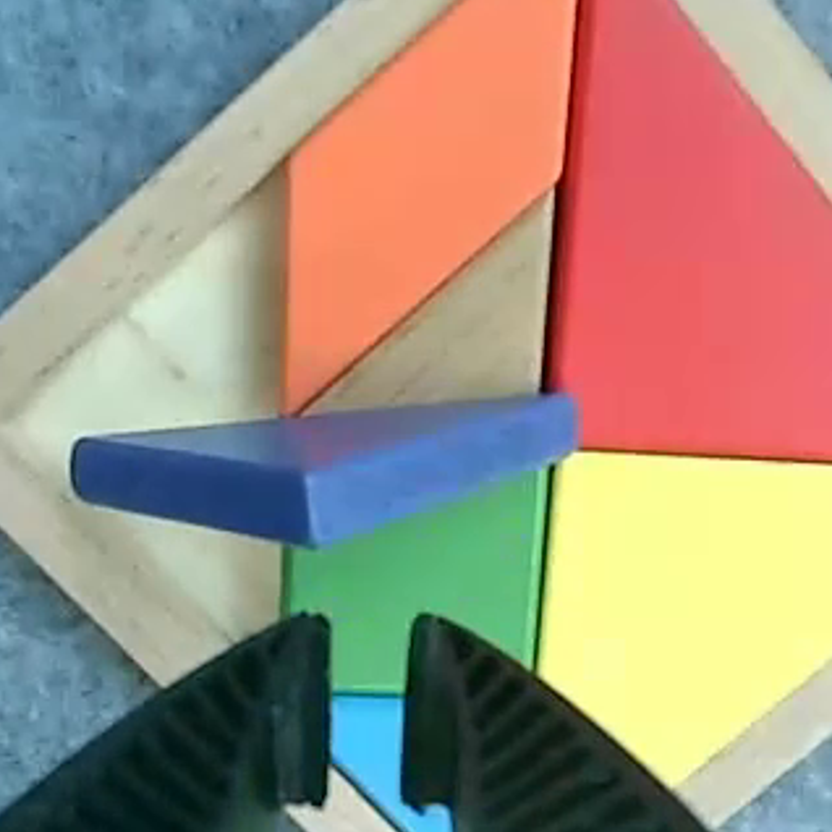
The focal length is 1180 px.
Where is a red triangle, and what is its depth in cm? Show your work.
Location: (731, 323)
Endpoints: (557, 388), (814, 186)
Apparent size = √((814 − 557)² + (388 − 186)²) = 327 px
True size ≈ 4.2 cm
Depth = focal length × true size ÷ apparent size = 1180 × 4.2 ÷ 327 = 15.2 cm
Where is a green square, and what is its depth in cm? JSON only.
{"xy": [464, 561], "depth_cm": 15.8}
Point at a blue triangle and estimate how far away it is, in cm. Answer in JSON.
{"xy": [364, 718], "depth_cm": 16.2}
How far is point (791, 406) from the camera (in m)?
0.16
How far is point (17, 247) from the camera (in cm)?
15.7
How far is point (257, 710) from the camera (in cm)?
10.8
